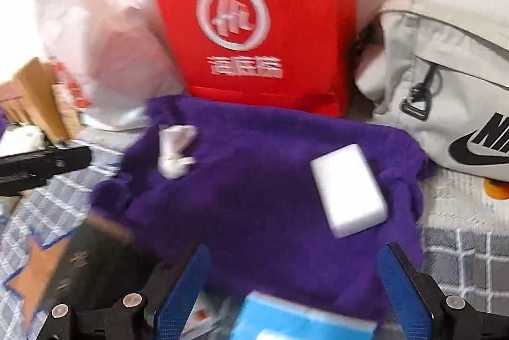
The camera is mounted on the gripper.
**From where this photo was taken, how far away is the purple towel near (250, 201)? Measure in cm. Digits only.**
29.0

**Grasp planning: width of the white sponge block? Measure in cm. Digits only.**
5.3

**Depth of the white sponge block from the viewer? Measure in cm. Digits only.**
24.2

